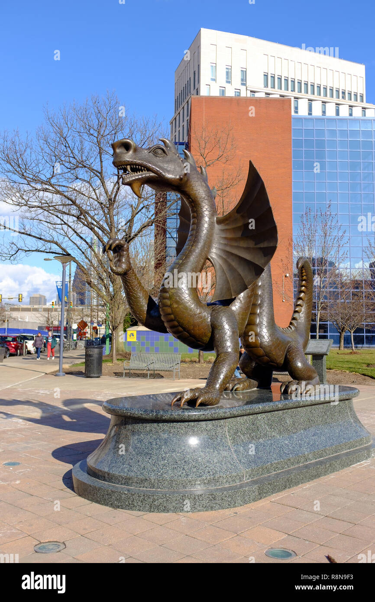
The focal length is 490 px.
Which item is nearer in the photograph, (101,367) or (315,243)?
(101,367)

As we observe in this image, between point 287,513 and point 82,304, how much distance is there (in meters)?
44.8

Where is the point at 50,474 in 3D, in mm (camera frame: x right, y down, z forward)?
(-1478, 1866, 5332)

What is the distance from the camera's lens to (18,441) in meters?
6.93

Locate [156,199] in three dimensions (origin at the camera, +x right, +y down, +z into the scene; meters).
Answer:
(-1.32, -4.25, 20.78)

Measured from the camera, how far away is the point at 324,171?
141 ft

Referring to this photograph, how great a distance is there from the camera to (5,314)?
249 ft

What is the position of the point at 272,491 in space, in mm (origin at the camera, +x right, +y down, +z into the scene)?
(795, 1777, 4617)

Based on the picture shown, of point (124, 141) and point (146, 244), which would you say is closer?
point (124, 141)

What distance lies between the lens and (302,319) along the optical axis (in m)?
6.64

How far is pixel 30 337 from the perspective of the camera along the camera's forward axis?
3484cm

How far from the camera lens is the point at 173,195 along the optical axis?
830 inches

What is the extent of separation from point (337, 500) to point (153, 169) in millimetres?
3566

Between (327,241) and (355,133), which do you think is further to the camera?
(355,133)

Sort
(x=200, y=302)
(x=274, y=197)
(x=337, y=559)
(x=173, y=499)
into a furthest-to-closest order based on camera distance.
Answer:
(x=274, y=197), (x=200, y=302), (x=173, y=499), (x=337, y=559)

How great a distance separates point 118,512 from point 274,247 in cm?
300

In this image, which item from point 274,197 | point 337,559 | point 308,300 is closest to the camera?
point 337,559

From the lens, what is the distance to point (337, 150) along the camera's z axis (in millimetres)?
43438

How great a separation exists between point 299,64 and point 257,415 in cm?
6541

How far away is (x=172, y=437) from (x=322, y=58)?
6921cm

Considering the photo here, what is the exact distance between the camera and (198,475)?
4.23 metres

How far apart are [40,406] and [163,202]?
12.4 metres

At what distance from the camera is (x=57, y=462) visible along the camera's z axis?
580cm
